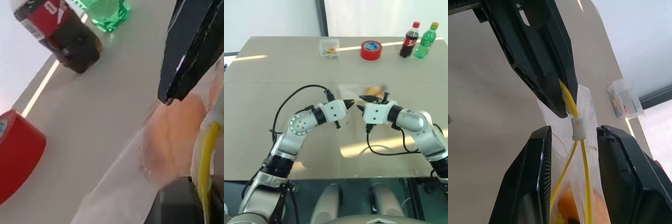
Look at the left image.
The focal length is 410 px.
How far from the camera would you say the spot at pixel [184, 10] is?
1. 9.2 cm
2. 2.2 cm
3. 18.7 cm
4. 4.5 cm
1
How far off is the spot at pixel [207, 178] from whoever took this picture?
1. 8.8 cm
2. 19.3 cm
1
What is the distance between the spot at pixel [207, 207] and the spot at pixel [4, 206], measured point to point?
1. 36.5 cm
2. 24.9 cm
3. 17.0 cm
1
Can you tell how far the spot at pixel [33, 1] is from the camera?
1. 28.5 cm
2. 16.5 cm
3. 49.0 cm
3
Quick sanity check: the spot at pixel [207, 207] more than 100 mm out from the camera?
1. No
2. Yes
1
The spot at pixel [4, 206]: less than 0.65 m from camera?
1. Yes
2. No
1
